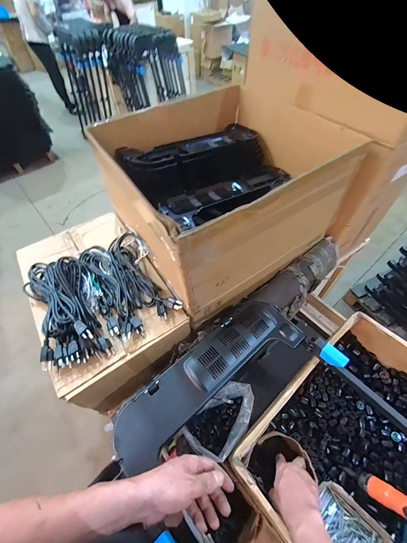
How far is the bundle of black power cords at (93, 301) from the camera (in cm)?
68.6
